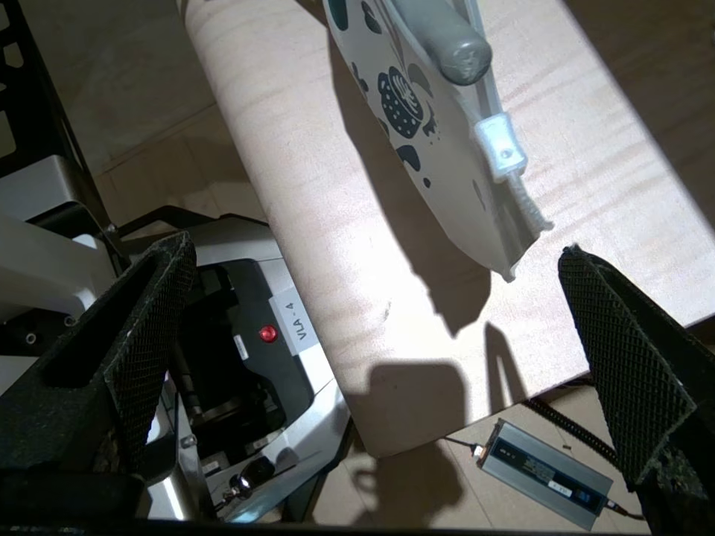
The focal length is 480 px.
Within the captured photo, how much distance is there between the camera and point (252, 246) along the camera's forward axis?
0.809 meters

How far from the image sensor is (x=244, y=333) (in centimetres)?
78.8

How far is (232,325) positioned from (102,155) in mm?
676

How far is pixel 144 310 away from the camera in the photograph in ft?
0.286

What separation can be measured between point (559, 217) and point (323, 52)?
16.8 cm

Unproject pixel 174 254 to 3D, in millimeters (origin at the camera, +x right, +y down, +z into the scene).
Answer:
(-40, -3, 104)

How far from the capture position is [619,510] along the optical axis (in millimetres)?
893

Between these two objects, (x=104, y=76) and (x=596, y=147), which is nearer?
(x=596, y=147)

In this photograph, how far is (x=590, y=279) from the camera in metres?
0.106

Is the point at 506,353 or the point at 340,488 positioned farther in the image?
the point at 340,488

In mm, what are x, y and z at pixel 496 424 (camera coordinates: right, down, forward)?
(267, 302, 936)

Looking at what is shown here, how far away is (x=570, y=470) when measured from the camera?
0.895m

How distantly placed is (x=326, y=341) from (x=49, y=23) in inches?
58.01

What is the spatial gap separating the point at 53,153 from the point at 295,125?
307 mm

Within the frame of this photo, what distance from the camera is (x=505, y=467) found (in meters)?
0.912

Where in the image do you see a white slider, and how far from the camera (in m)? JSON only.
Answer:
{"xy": [501, 144], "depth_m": 0.103}

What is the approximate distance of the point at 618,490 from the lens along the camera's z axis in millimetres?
899

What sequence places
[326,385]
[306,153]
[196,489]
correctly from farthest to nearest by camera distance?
1. [326,385]
2. [196,489]
3. [306,153]
